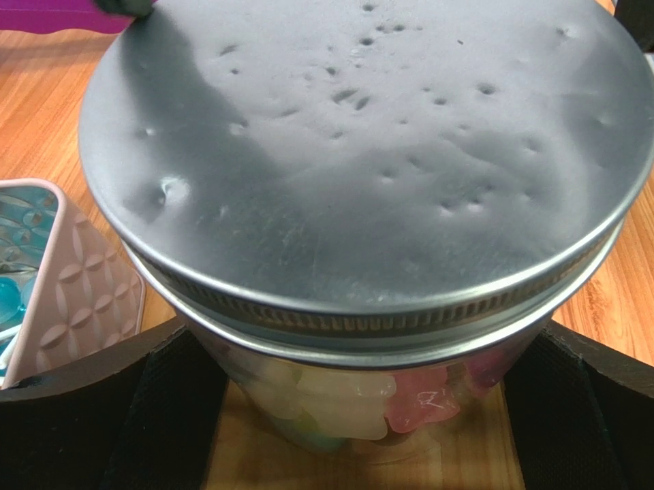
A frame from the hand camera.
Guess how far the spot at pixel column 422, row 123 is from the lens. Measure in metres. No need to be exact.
0.06 metres
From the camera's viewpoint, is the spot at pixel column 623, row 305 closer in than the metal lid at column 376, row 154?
No
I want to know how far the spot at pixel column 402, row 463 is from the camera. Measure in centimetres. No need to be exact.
13 centimetres
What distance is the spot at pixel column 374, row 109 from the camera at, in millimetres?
62 millimetres
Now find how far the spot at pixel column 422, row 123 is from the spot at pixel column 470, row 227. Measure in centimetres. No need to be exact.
2 centimetres
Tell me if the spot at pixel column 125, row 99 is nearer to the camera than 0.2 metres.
Yes
